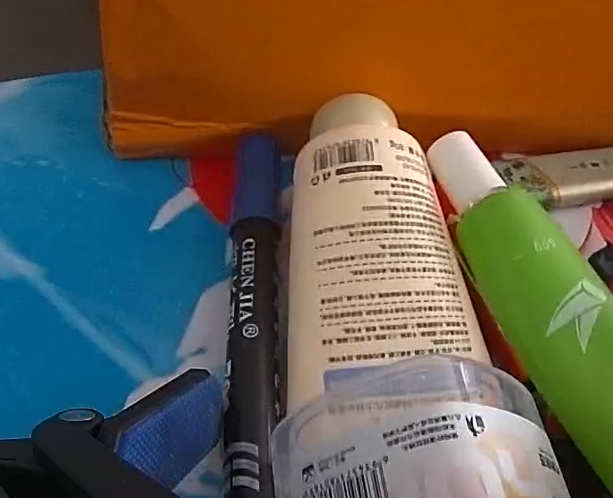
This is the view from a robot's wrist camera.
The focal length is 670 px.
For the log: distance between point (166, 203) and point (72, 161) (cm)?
Close to 4.4cm.
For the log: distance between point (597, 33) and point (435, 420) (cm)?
Close to 15.1cm.
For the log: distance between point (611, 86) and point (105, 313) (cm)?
Close to 18.6cm.
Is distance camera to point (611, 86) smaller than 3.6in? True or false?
False.
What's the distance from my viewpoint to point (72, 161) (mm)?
Approximately 231mm.
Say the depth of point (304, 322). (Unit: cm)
16.2cm from the camera.
